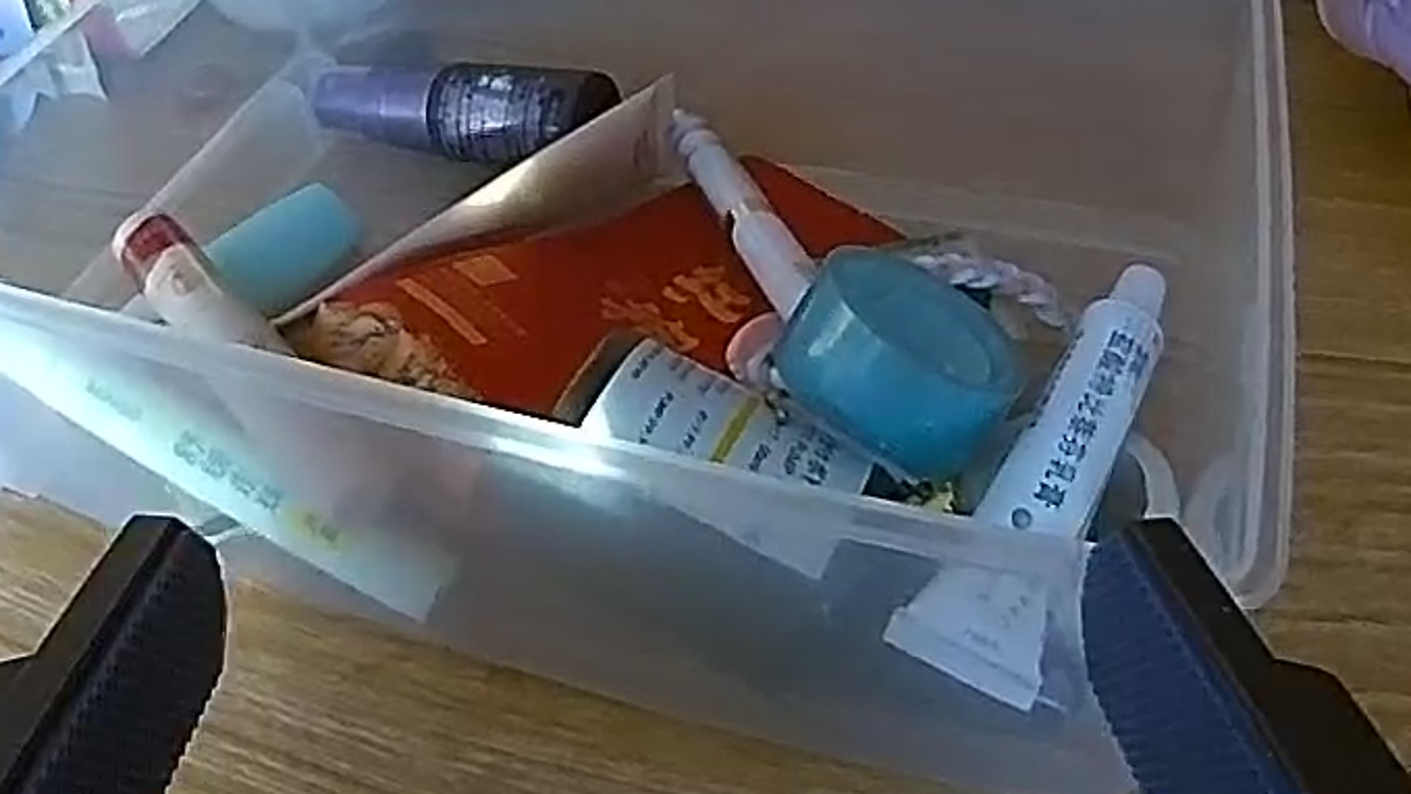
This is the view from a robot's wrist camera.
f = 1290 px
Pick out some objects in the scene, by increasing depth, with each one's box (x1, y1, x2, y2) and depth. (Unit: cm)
1. white bottle: [885, 264, 1168, 711]; 15.6 cm
2. white bottle: [559, 335, 879, 580]; 19.5 cm
3. teal round container: [773, 247, 1024, 482]; 19.8 cm
4. red paper packet: [285, 160, 896, 416]; 24.7 cm
5. purple bottle: [310, 62, 621, 166]; 31.7 cm

